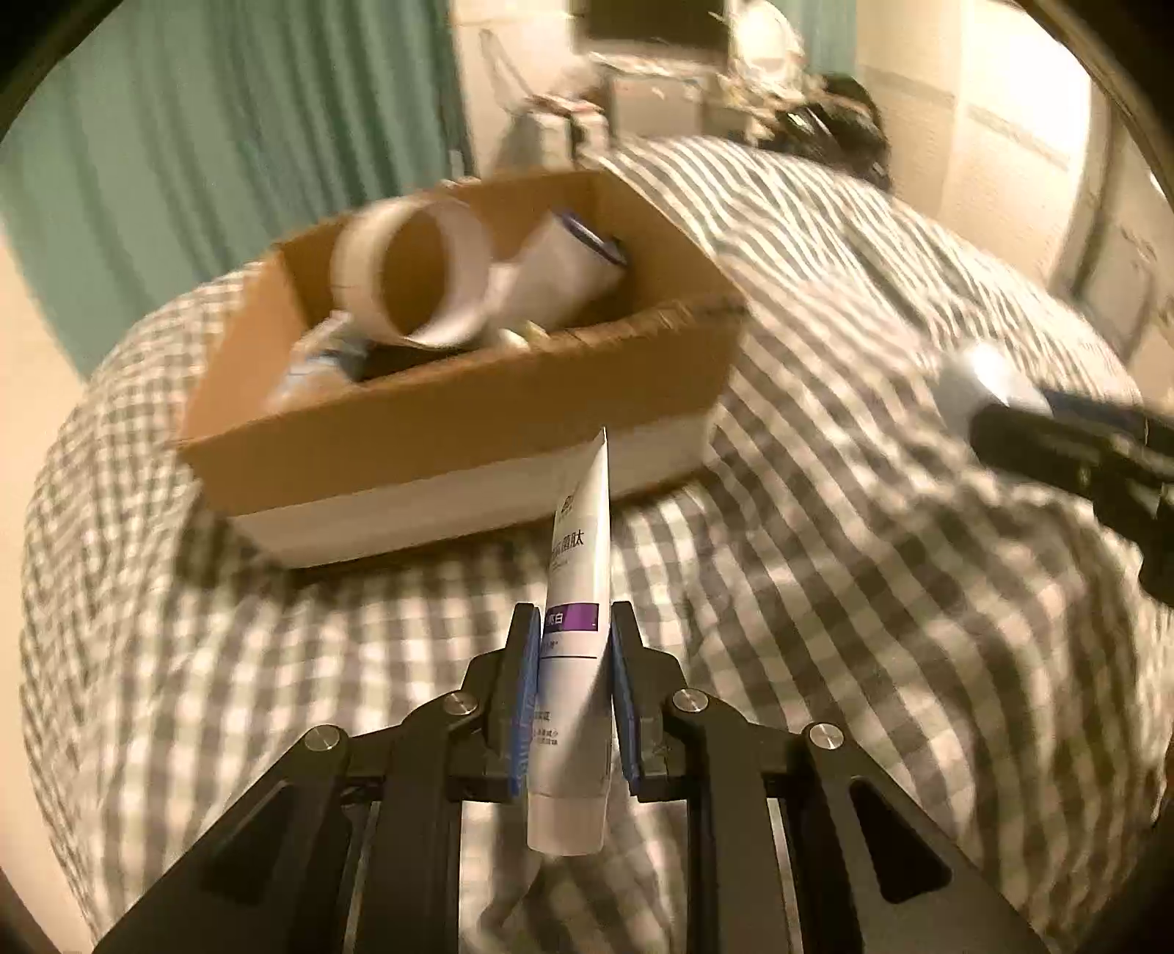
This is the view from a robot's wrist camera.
Input: If the white toothpaste tube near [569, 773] drifted to the left in the image and the white tape roll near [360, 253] didn't move, would the two get closer horizontally?
(1) yes
(2) no
Output: 1
Input: To focus on the white toothpaste tube instead of the white tape roll, should a photographer set the lens farther or nearer?
(1) farther
(2) nearer
Output: 2
Input: If a sonar at the camera pinged, whose echo would come back first, the white tape roll or the white toothpaste tube?
(1) the white toothpaste tube
(2) the white tape roll
Output: 1
Input: A speaker who always confuses left and right asks for 'the right one' of the white tape roll and the white toothpaste tube in this picture. Which do they actually want, the white toothpaste tube or the white tape roll?
(1) the white tape roll
(2) the white toothpaste tube
Output: 1
Input: If you read the image row by row starting at the bottom edge, which of the white tape roll or the white toothpaste tube comes up first?
(1) the white tape roll
(2) the white toothpaste tube
Output: 2
